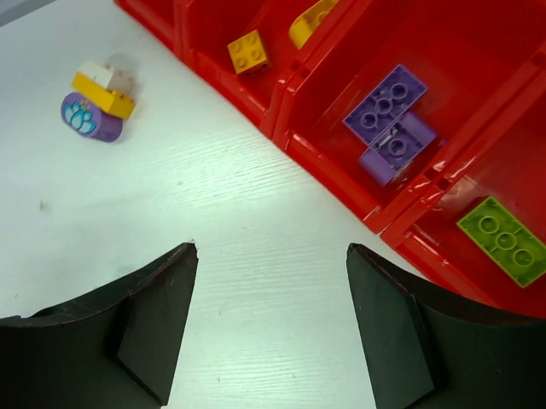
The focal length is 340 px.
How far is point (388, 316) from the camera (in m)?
0.094
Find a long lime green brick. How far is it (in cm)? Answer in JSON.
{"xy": [490, 225], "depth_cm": 24.8}
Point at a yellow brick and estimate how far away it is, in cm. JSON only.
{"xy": [247, 53], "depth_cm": 31.2}
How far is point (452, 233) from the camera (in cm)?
27.3
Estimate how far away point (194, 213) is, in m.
0.352
